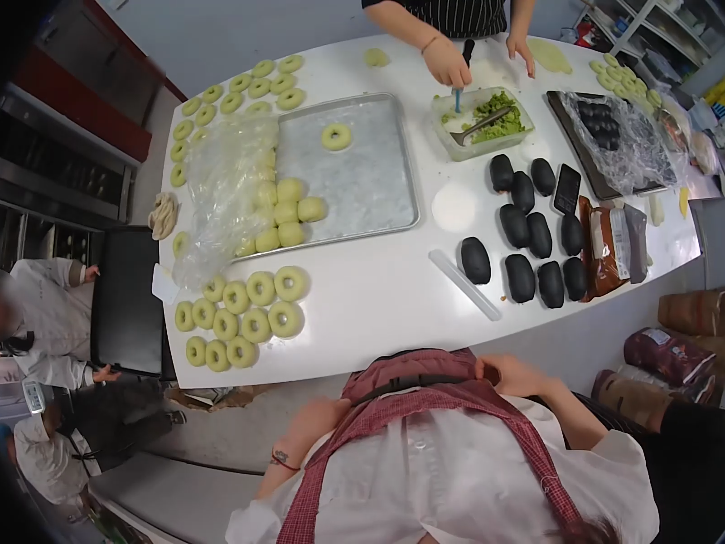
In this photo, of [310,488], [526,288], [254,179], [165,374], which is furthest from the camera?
[165,374]

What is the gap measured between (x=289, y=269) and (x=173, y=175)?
1.742 ft

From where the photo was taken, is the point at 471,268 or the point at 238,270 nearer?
the point at 471,268

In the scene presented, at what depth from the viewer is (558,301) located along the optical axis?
545 millimetres

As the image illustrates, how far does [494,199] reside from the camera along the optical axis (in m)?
0.622

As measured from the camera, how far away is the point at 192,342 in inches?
25.54

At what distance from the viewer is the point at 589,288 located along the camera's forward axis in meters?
0.548

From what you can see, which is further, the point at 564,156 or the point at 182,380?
the point at 182,380

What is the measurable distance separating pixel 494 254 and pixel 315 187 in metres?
0.470

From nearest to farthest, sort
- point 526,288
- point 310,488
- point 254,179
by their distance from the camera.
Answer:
point 310,488
point 526,288
point 254,179

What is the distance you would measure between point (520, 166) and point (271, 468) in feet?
2.802

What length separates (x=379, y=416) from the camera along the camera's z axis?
0.283 meters

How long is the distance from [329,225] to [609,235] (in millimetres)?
723

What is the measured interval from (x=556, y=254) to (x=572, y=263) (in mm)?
54

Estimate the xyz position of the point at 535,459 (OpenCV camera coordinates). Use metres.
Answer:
(0.137, 0.155, 0.156)

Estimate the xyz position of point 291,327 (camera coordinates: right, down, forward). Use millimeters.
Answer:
(-170, 130, 636)

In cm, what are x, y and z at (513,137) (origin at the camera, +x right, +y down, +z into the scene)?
(36.7, -34.0, 56.2)

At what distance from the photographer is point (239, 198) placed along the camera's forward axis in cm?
61.7

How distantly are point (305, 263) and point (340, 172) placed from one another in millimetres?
247

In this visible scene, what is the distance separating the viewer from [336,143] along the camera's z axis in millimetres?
675

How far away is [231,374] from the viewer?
0.642 metres

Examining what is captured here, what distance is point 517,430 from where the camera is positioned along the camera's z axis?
0.195 metres
